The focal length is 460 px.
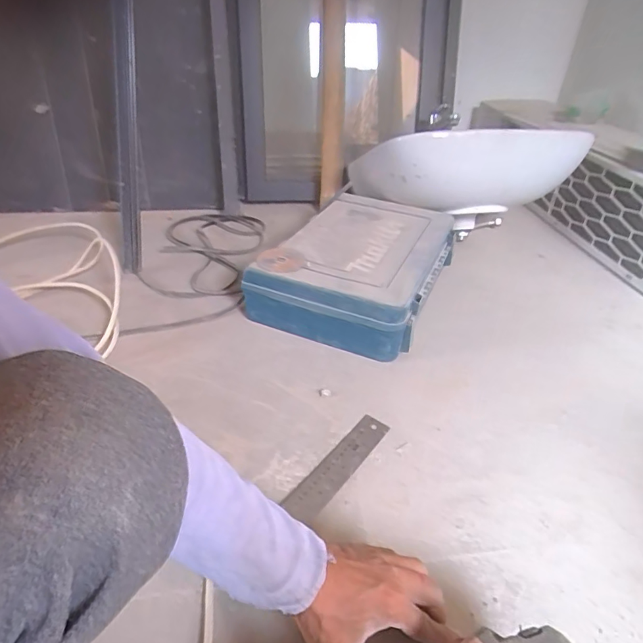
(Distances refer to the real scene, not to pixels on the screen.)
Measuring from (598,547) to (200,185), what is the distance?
3.760ft

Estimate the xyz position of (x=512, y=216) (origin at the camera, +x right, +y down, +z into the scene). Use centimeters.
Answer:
(54.0, -29.7, 130.7)

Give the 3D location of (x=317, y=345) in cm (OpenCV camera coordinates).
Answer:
(-0.6, 4.3, 81.9)

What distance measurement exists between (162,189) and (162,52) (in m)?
0.314

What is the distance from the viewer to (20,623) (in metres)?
0.168

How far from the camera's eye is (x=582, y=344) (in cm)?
87.9

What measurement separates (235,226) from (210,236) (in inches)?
2.68

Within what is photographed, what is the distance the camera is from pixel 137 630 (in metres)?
0.451

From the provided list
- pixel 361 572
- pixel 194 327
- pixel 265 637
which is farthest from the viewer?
pixel 194 327

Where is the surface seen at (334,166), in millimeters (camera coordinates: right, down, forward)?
(35, -419, 1246)

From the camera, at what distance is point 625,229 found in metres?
1.060

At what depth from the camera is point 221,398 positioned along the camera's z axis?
707 millimetres

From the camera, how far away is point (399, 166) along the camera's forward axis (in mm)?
977

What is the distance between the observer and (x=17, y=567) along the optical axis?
16.1 cm

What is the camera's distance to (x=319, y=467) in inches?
24.07

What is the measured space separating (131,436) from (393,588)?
0.285 metres

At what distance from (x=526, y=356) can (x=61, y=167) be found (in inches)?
45.12

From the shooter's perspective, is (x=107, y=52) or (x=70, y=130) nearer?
(x=107, y=52)

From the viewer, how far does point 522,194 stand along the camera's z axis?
1.048 metres

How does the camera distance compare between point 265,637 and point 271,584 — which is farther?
point 265,637

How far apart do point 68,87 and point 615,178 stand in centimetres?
129.9

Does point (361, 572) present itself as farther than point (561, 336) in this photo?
No

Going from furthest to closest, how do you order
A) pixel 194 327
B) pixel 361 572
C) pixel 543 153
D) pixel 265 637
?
pixel 543 153 > pixel 194 327 > pixel 265 637 > pixel 361 572
